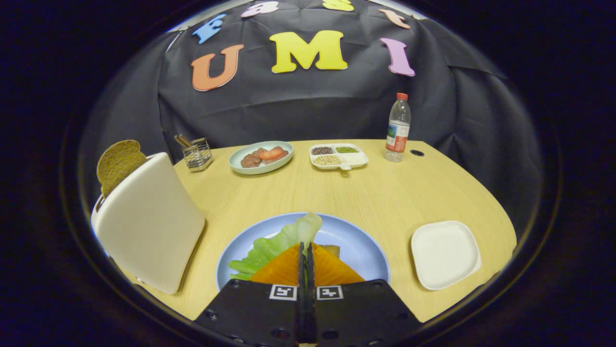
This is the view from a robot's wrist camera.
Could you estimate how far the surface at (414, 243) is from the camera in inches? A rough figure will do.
Estimated at 7 inches.
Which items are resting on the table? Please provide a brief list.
Toaster, bottle, plates, divided dish, wire holder, food
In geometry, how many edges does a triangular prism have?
Nine edges
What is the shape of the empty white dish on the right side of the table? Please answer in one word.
Square
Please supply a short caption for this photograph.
Robot gripper over a table set with food
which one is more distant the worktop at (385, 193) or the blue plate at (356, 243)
That's the worktop.
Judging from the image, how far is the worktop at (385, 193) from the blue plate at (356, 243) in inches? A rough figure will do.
I'd say 6 inches.
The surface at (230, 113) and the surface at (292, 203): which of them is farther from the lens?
Farther: the surface at (230, 113)
